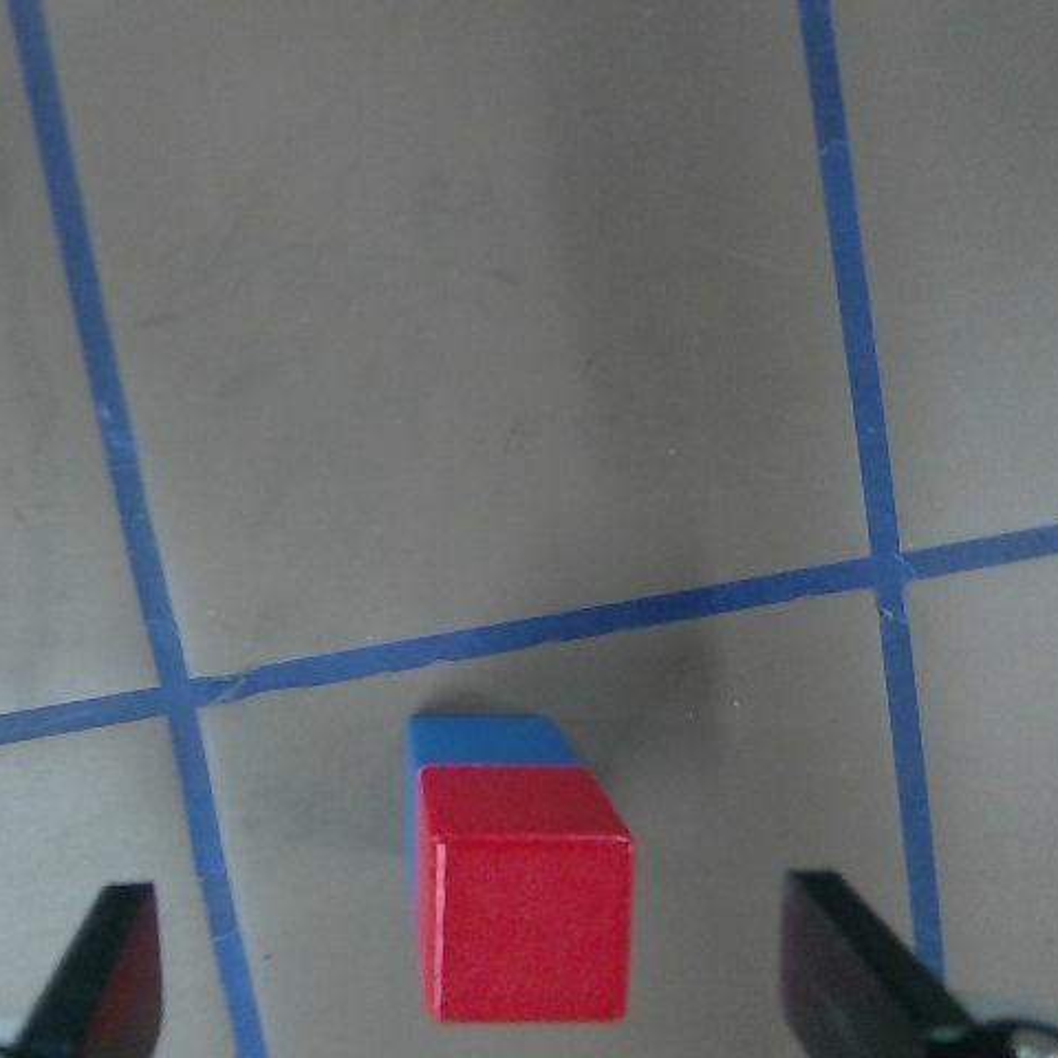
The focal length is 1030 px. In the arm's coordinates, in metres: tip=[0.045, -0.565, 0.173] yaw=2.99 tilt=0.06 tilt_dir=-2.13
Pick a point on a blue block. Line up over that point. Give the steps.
Blue block: at (439, 739)
Where the gripper would land: (413, 676)
Error right in the image ≈ 0.008 m
Error up in the image ≈ -0.016 m
Image right, in the arm's axes = (cos(yaw), sin(yaw)) = (cos(2.99), sin(2.99)) = (-0.989, 0.151)
Image up, in the arm's axes = (-sin(yaw), cos(yaw)) = (-0.151, -0.989)
Move = error right × image right + error up × image up = 0.008 × (-0.989, 0.151) + (-0.016) × (-0.151, -0.989) = (-0.005, 0.017) m
New position = tip + move = (0.045, -0.565) + (-0.005, 0.017) = (0.040, -0.548) m
Distance to move = √((-0.005)² + 0.017²) = 0.018 m
Lined up before the move (within 0.02 m)? 0.018 < 0.02, so yes
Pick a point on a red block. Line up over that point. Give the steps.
Red block: at (527, 847)
Where the gripper would land: (413, 676)
Error right in the image ≈ 0.023 m
Error up in the image ≈ -0.022 m
Image right, in the arm's axes = (cos(yaw), sin(yaw)) = (cos(2.99), sin(2.99)) = (-0.989, 0.151)
Image up, in the arm's axes = (-sin(yaw), cos(yaw)) = (-0.151, -0.989)
Move = error right × image right + error up × image up = 0.023 × (-0.989, 0.151) + (-0.022) × (-0.151, -0.989) = (-0.019, 0.025) m
New position = tip + move = (0.045, -0.565) + (-0.019, 0.025) = (0.026, -0.540) m
Distance to move = √((-0.019)² + 0.025²) = 0.031 m
Lined up before the move (within 0.02 m)? 0.031 ≥ 0.02, so no
